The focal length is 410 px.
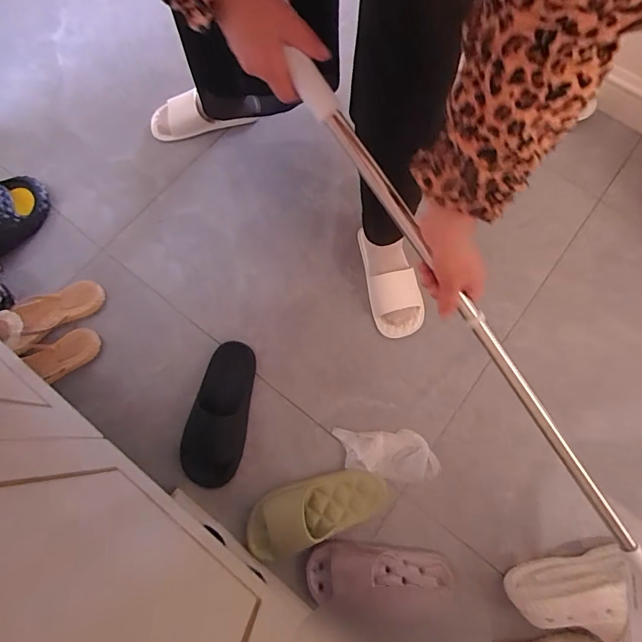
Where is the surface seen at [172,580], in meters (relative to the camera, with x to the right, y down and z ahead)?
(-0.198, 0.345, 0.540)

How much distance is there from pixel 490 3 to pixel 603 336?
76.0 centimetres

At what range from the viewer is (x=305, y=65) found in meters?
0.39

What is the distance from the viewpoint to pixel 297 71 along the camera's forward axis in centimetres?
39.1

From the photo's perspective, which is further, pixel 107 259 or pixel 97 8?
pixel 97 8

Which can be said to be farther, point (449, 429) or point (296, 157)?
point (296, 157)

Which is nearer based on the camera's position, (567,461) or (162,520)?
(567,461)

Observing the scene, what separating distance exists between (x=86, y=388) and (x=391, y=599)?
0.68m

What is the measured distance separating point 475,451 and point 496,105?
0.63 m

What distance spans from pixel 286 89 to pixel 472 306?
0.30 metres

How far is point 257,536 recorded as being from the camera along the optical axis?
0.70 m

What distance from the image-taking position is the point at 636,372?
820 millimetres

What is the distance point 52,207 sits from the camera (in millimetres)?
933

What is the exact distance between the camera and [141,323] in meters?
0.86

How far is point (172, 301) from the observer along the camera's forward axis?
2.865 ft

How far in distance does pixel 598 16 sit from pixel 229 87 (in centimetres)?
81.8

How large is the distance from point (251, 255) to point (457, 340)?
477mm

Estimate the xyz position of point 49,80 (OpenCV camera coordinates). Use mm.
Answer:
(-723, -640, 1079)

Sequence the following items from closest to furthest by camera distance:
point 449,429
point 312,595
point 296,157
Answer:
point 312,595 < point 449,429 < point 296,157

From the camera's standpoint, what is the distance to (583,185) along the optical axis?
0.95m

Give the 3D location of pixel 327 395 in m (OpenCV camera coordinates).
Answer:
(0.013, 0.149, 0.805)

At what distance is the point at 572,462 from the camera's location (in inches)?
19.18

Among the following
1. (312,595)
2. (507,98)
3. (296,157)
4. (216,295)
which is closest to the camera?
(507,98)
